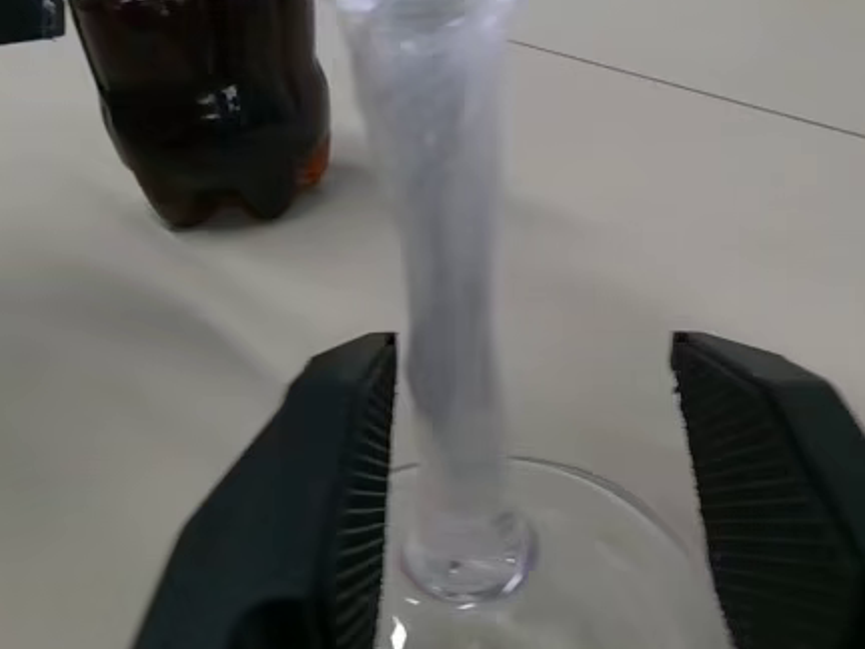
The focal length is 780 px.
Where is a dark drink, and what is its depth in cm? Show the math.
Position in the image: (195, 37)
Edge pixels: (97, 80), (313, 36)
Size in pixels = √((313 - 97)² + (80 - 36)²) = 220 px
True size ≈ 6.3 cm
Depth = focal length × true size / size in pixels = 780 × 6.3 / 220 = 22.3 cm
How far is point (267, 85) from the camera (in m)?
0.23
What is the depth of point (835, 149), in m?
0.26
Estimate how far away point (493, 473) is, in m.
0.11
